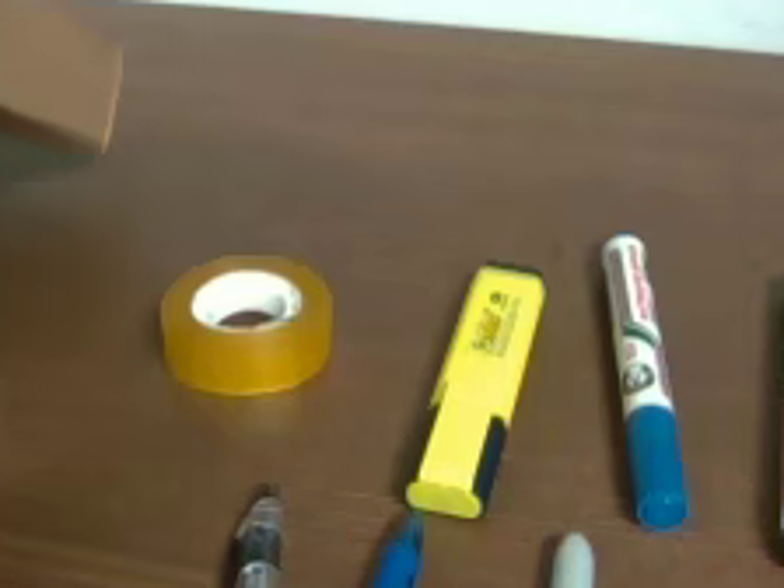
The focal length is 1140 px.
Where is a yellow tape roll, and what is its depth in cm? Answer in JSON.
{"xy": [250, 302], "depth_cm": 38.5}
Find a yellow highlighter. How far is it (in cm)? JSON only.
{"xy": [491, 348], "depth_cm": 36.7}
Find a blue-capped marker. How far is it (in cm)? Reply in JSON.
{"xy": [638, 344], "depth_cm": 36.5}
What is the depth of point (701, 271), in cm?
42.9
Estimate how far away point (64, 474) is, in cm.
33.8
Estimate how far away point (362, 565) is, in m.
0.31
